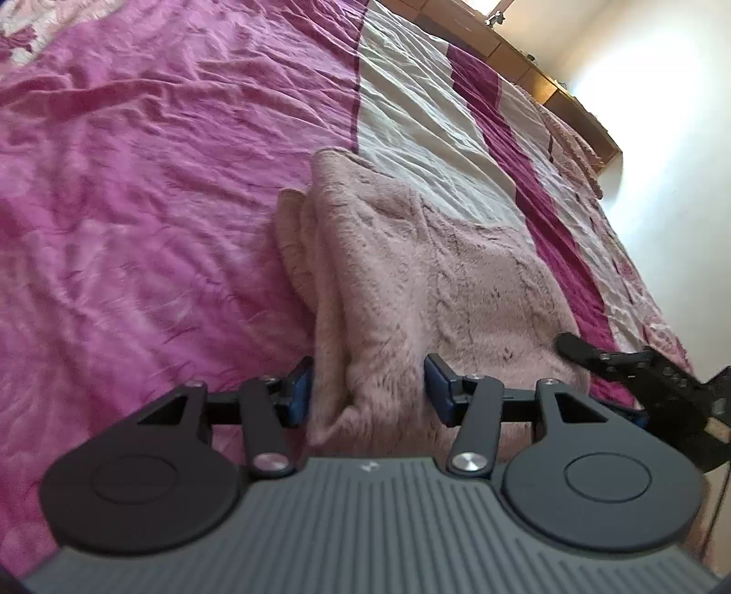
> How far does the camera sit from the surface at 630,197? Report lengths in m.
Approx. 1.784 metres
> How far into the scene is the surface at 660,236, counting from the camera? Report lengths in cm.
Approx. 155.2 centimetres
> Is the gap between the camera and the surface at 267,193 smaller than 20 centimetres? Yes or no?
No
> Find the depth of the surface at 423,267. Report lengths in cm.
Approx. 20.9 centimetres
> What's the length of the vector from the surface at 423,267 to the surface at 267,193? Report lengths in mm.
Approx. 132 millimetres
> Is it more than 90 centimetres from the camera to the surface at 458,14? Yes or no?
Yes
